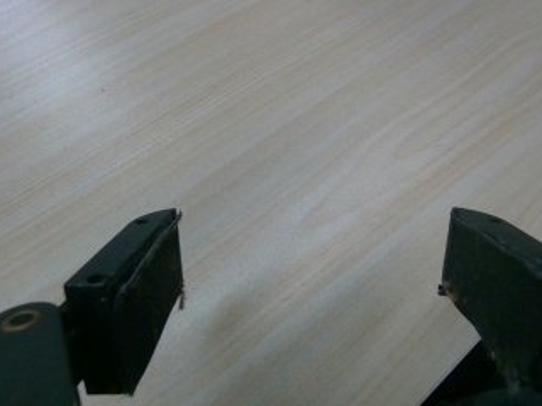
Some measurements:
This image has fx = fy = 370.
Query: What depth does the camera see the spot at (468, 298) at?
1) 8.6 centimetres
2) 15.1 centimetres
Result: 1
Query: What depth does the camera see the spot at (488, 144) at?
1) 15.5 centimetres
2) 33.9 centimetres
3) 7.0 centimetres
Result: 1
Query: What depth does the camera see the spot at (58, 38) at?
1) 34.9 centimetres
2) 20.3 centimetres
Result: 2
